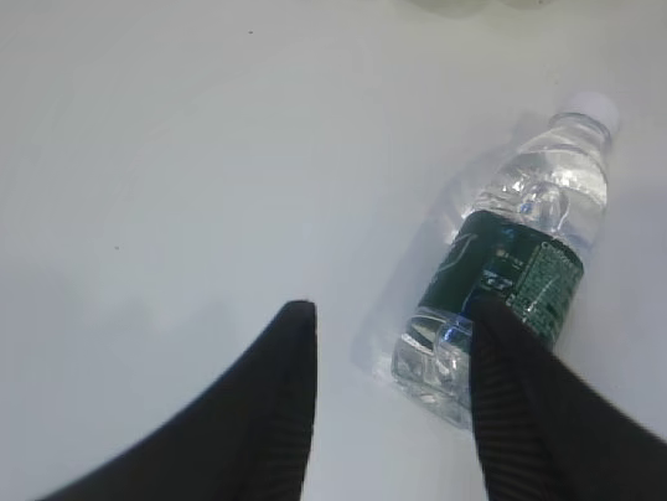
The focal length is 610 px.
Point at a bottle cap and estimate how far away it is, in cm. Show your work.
Location: (595, 104)
Opposite edges: (571, 98), (619, 121)
Apparent size = sqrt((619 - 571)**2 + (121 - 98)**2) = 53 px
Physical size ~ 2.7 cm
Distance = focal length * physical size / apparent size = 610 * 2.7 / 53 = 31.1 cm
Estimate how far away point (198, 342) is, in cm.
30.5
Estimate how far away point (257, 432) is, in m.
0.074
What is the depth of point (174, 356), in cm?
30.2
